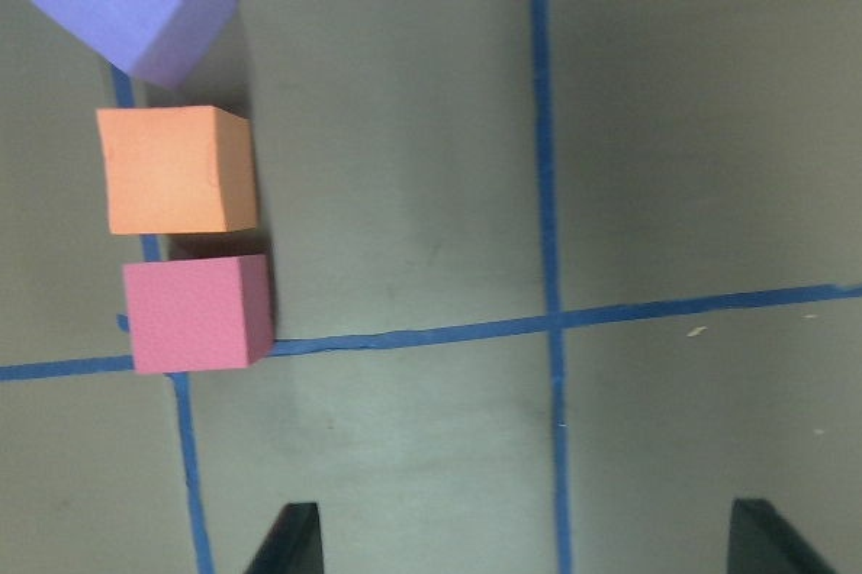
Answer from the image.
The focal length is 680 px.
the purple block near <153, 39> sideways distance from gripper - 0.173 metres left
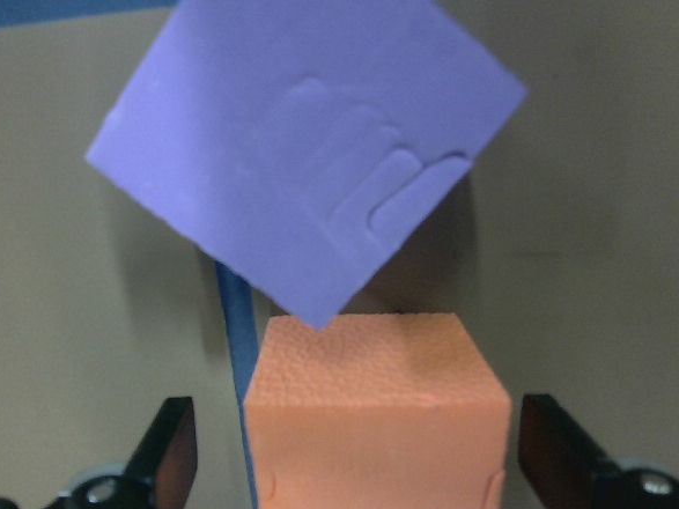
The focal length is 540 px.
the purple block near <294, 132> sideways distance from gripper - 0.015 metres left
